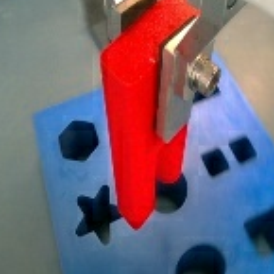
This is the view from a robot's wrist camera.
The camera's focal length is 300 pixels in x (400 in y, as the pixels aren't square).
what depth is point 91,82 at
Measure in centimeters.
41.8

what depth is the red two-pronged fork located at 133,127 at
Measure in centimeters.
12.9

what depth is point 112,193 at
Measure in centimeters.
27.9

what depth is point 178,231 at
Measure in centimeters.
26.2

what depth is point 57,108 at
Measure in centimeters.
32.9

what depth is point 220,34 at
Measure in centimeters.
46.9

